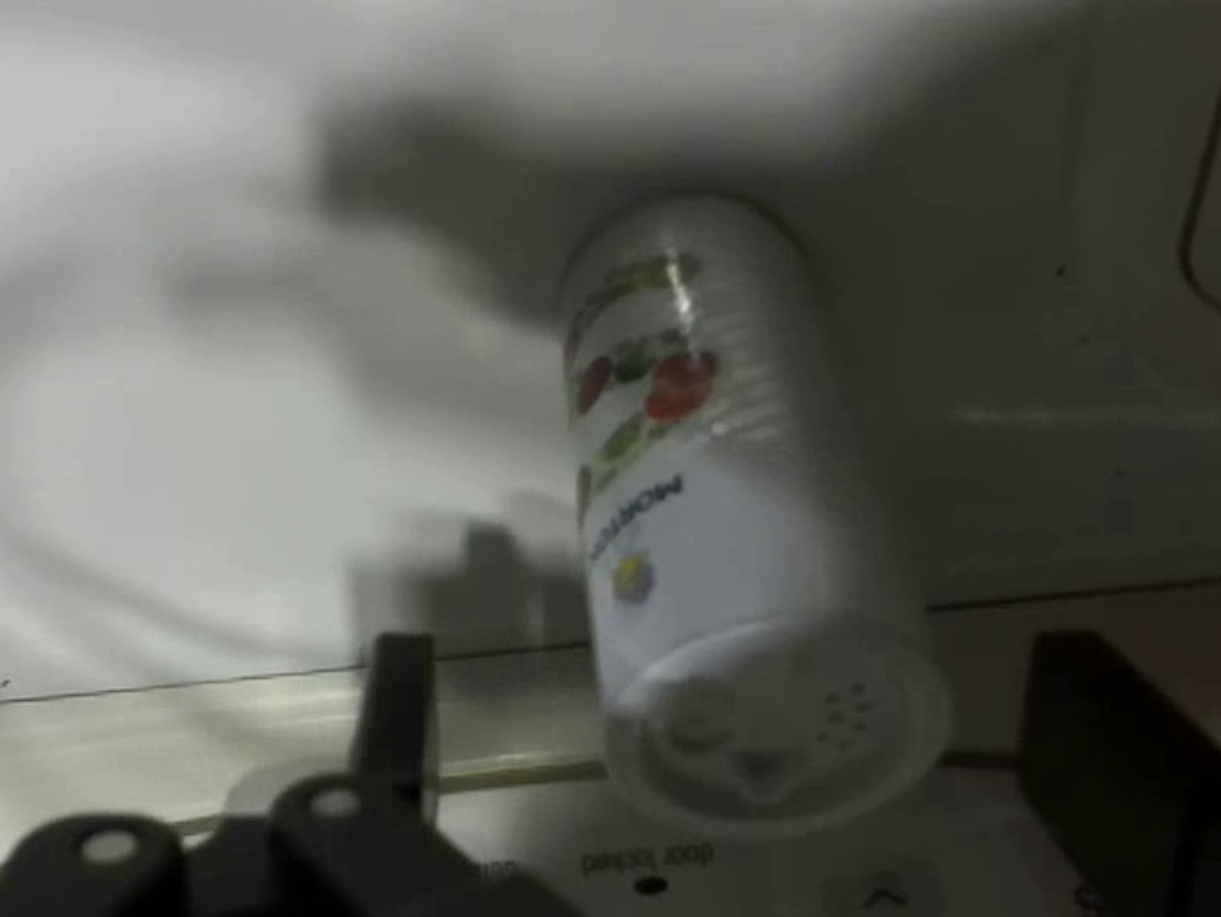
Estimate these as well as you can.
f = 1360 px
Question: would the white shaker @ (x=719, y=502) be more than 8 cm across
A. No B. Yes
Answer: A

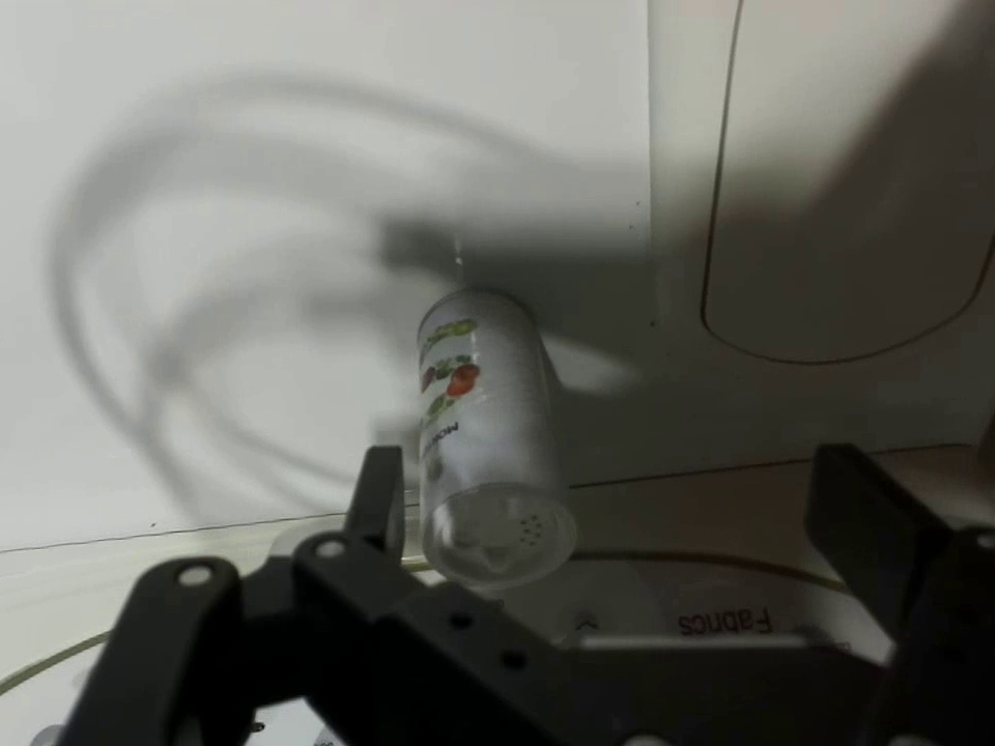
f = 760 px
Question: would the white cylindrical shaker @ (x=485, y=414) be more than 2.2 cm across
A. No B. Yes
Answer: B

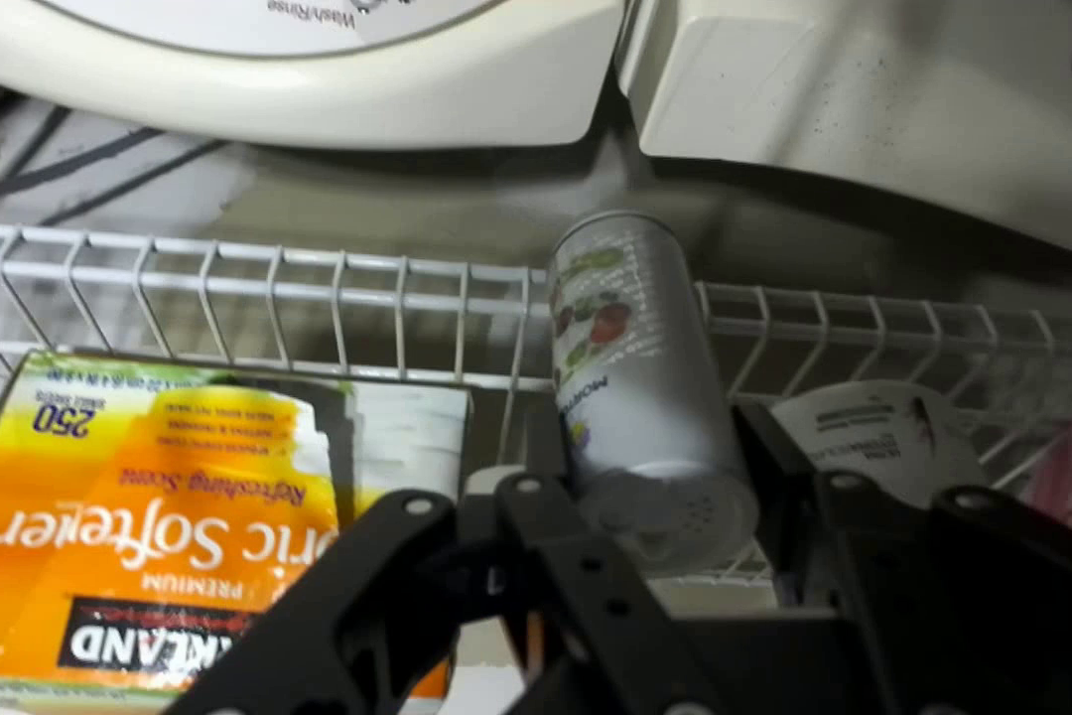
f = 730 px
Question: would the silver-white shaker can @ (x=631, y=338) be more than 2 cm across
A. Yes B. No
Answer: A

